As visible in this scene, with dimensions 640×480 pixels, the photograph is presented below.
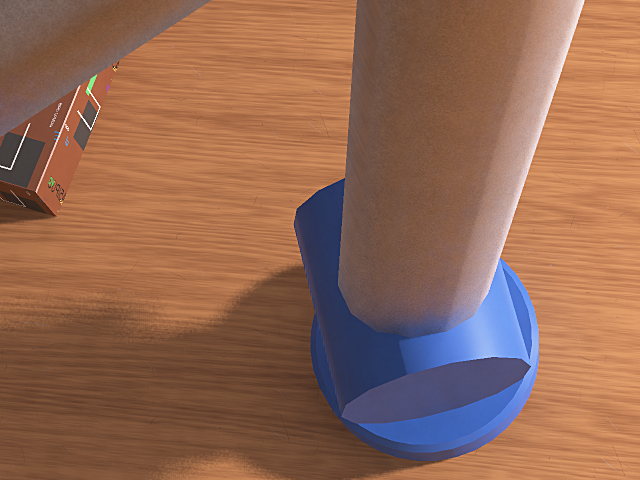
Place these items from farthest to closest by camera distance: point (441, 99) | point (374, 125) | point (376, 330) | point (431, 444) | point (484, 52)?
1. point (431, 444)
2. point (376, 330)
3. point (374, 125)
4. point (441, 99)
5. point (484, 52)

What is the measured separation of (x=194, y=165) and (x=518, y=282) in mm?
237

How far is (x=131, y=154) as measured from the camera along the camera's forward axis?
114.3cm

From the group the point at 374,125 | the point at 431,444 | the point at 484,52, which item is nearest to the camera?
the point at 484,52

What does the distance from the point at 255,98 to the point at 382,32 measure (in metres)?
0.55

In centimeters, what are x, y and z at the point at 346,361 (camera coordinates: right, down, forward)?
(1.4, 6.5, 90.9)

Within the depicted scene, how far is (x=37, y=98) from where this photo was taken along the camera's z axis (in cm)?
55.5

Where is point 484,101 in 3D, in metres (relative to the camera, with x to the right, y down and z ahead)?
(0.060, -0.050, 0.616)

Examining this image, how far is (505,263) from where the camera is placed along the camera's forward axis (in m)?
1.05

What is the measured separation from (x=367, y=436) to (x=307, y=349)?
3.25 inches

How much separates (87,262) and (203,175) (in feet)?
0.32

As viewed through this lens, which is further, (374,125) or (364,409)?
(364,409)

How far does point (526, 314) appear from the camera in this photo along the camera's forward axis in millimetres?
1035

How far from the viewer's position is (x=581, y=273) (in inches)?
42.31

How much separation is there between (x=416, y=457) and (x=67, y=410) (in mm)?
229

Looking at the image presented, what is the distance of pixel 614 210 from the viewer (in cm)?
108.5

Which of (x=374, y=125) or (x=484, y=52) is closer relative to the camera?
(x=484, y=52)

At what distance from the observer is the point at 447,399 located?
0.95 meters

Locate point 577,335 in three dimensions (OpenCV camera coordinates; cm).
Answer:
(16.1, 6.0, 106.3)

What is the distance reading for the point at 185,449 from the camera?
1074 mm

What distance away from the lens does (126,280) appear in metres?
1.11

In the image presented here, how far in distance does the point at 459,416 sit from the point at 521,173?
32.7 cm
